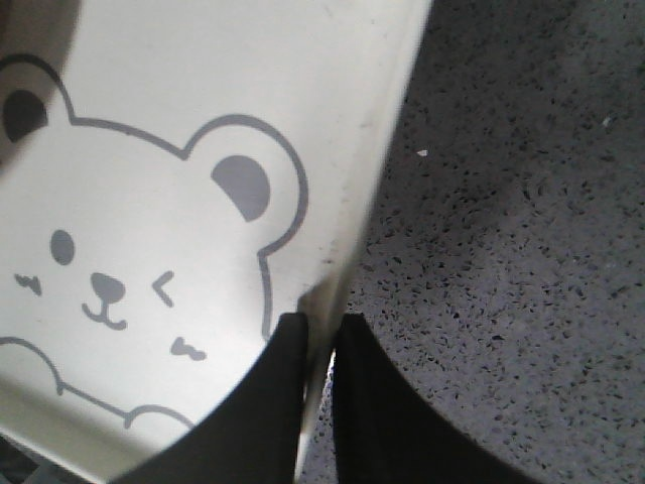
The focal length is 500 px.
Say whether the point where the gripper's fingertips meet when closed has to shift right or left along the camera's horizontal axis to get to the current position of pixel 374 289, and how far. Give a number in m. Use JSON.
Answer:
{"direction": "right", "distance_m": 0.023}

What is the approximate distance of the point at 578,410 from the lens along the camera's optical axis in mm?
194

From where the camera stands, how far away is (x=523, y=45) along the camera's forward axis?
7.60 inches

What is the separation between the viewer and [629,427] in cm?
18.9

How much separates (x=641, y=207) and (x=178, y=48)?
0.168m

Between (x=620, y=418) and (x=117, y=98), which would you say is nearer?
(x=117, y=98)

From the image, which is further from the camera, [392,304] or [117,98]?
[392,304]

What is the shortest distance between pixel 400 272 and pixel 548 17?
11.4 centimetres

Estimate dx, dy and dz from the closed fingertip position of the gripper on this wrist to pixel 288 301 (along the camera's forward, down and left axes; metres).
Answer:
(0.005, -0.010, 0.009)

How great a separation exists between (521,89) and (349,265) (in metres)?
0.121

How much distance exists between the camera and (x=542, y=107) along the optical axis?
193mm

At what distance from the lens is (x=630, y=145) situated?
18.5 cm

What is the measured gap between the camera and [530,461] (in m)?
0.201

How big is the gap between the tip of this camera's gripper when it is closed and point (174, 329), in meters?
0.044

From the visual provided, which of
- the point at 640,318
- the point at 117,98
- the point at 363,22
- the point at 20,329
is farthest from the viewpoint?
the point at 640,318

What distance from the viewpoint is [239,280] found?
5.05 inches

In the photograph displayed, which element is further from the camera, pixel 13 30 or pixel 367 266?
pixel 367 266

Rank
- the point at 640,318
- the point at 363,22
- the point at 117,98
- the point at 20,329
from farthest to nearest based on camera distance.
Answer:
the point at 640,318 > the point at 20,329 > the point at 117,98 > the point at 363,22

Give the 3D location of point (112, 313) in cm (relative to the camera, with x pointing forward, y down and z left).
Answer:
(14.4, 2.6, 6.0)

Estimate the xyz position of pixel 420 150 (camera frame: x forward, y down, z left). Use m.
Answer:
(0.207, -0.031, -0.041)

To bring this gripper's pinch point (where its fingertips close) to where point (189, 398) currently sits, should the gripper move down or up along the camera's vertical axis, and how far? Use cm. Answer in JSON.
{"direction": "down", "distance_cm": 1.9}

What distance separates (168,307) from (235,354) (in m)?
0.023

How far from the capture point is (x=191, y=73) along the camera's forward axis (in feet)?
0.403

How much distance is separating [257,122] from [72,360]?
0.313 ft

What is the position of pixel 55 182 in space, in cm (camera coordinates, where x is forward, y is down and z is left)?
(14.2, -1.2, 7.5)

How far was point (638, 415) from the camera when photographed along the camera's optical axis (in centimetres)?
18.8

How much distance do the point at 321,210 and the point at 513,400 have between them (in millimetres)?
137
